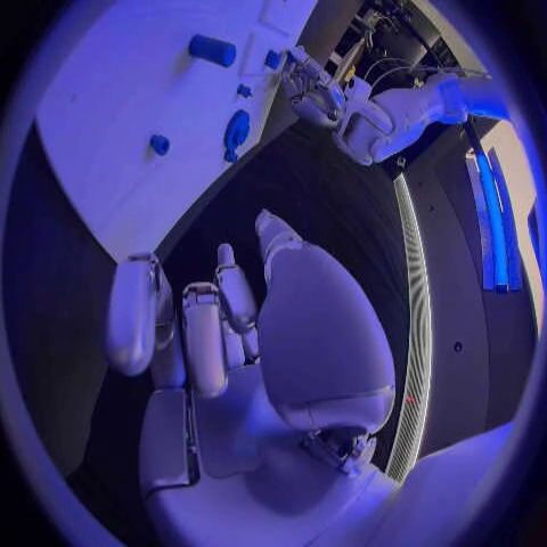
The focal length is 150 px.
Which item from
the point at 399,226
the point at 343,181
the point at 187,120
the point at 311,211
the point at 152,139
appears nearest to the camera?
the point at 152,139

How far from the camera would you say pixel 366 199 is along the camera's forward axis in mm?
1369

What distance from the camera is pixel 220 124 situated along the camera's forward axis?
0.178 m

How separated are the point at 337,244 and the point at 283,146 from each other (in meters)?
0.729

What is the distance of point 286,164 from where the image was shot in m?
0.999

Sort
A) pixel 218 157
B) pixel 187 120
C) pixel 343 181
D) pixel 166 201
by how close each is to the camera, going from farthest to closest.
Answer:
pixel 343 181
pixel 218 157
pixel 166 201
pixel 187 120

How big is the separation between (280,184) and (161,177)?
902 millimetres

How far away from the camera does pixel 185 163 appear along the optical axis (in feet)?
0.527

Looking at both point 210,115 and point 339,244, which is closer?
point 210,115

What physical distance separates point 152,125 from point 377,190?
2261 millimetres

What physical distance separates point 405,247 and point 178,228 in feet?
7.960

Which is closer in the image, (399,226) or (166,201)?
(166,201)

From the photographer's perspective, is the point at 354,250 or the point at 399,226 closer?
the point at 354,250

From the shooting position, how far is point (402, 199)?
1840 mm

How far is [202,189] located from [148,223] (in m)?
0.119

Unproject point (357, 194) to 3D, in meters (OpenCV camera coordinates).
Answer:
(0.874, -0.627, 1.312)

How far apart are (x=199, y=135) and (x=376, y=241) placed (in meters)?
1.586

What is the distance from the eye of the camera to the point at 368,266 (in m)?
1.121

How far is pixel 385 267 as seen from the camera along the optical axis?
124.6 centimetres

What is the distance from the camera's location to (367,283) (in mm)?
1067

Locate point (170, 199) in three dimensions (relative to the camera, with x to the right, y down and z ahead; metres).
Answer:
(-0.133, -0.079, 0.173)

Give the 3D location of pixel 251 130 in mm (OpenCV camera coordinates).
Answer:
(-39, -250, 281)

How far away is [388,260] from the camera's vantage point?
129.4 cm
